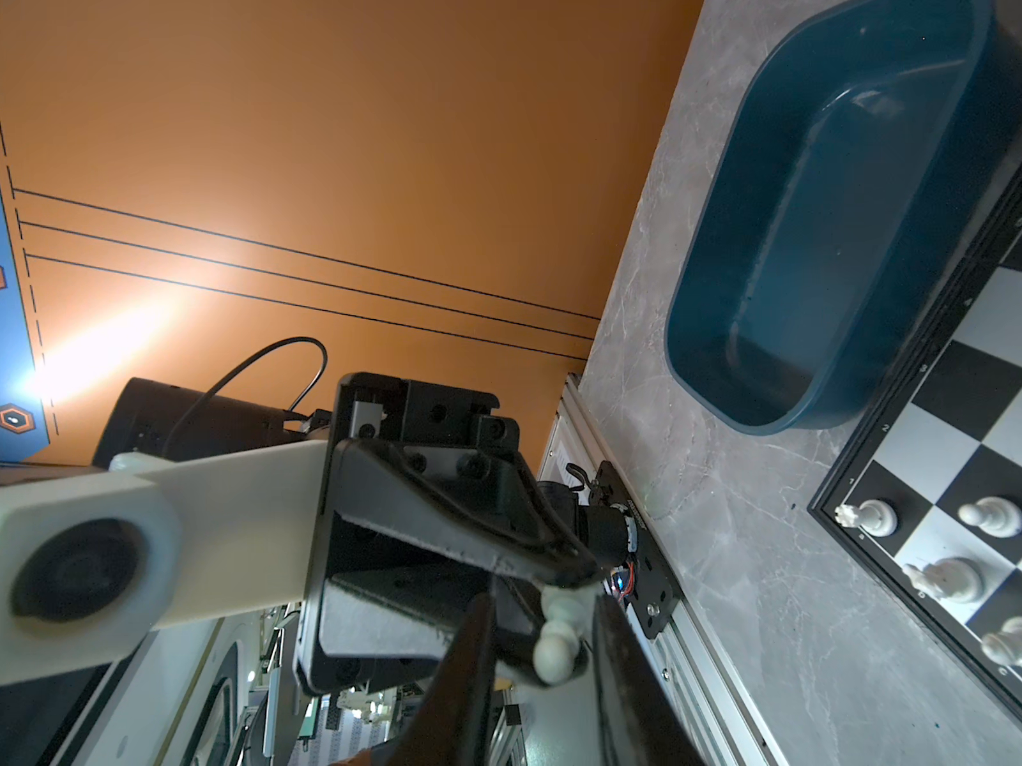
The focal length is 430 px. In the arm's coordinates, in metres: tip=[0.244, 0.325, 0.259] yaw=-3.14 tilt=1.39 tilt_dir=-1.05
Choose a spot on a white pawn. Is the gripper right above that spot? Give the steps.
White pawn: at (555, 653)
Going straight down, the gripper lands at: (554, 616)
Error right in the image ~ 0.004 m
Error up in the image ~ -0.006 m
Image right, in the arm's axes = (cos(yaw), sin(yaw)) = (cos(-3.14), sin(-3.14)) = (-1.000, -0.002)
Image up, in the arm's axes = (-sin(yaw), cos(yaw)) = (0.002, -1.000)
Move = error right * image right + error up * image up = 0.004 * (-1.000, -0.002) + (-0.006) * (0.002, -1.000) = (-0.004, 0.006) m
New position = tip + move = (0.244, 0.325) + (-0.004, 0.006) = (0.240, 0.331) m
Distance to move = sqrt((-0.004)**2 + 0.006**2) = 0.007 m
Lined up (within 0.02 m)? 0.007 < 0.02, so yes
